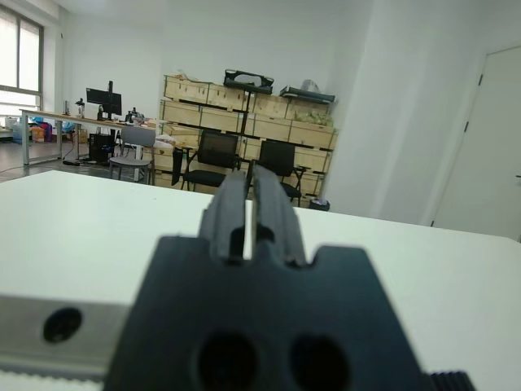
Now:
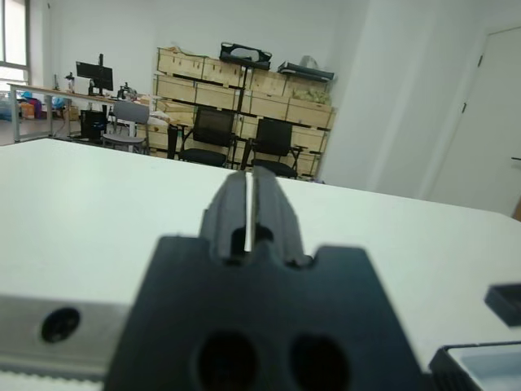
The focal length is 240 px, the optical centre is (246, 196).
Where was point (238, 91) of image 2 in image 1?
[241, 114]
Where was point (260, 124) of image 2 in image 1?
[263, 145]
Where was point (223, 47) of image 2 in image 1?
[227, 74]
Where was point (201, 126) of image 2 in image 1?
[206, 148]
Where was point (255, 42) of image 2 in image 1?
[258, 68]
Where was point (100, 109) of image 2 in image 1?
[108, 133]
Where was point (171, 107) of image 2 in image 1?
[177, 131]
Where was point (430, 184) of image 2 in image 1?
[436, 203]
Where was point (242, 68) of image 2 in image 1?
[246, 93]
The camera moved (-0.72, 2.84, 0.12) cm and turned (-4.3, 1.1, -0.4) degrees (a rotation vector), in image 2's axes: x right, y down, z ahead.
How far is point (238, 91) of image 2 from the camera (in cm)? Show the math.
Match in image 1: (241, 114)
Lens distortion: small
Corrected for the turn = (241, 114) rotated by (4.3, -1.1, 0.4) degrees = (237, 93)
Shift in y = 93 − 91 = 2 px, too small to triangulate
Estimated depth ≈ 264.1 cm
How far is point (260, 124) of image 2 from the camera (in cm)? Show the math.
Match in image 1: (263, 145)
Lens distortion: small
Corrected for the turn = (263, 145) rotated by (4.3, -1.1, 0.4) degrees = (259, 126)
Shift in y = 126 − 124 = 2 px, too small to triangulate
Estimated depth ≈ 261.9 cm
